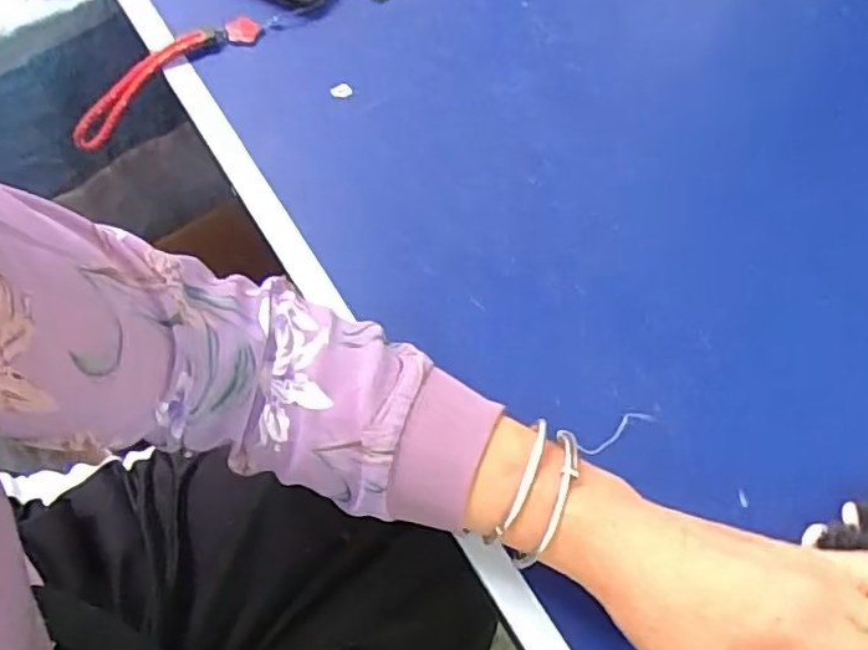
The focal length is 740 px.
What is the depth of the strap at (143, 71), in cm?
52.2
